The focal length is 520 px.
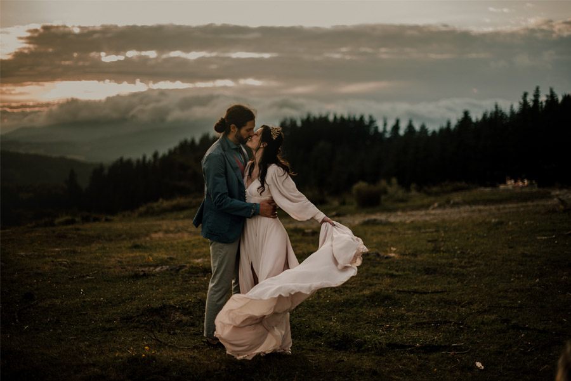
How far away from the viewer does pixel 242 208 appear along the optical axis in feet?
20.6

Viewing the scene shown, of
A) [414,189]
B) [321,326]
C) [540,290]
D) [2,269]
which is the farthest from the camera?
[414,189]

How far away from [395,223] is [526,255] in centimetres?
673

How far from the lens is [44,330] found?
7.67m

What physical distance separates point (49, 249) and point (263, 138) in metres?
10.8

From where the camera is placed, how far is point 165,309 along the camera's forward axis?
28.3 feet

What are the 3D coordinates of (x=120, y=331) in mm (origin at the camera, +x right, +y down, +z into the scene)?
(-2406, 2051, 7641)

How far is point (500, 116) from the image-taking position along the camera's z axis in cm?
4897

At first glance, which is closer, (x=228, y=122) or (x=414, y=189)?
(x=228, y=122)

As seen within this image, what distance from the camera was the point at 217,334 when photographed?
5.98 m

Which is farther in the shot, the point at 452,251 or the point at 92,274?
the point at 452,251

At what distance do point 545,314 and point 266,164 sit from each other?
212 inches

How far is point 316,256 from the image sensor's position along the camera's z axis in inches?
245

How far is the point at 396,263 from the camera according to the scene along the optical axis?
12.4 m

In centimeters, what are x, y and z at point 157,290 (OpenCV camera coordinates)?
(-242, 190, 994)

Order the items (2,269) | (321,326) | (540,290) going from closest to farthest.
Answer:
(321,326) < (540,290) < (2,269)

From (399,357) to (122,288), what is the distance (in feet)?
18.7

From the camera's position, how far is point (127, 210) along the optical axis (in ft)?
96.8

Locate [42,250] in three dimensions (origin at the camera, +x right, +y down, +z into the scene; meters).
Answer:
(-6.69, 1.66, 14.46)

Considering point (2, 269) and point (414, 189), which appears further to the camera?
point (414, 189)

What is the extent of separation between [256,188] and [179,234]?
12.5 m

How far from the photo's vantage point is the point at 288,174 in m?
6.42

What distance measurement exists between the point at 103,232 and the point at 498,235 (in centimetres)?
1287
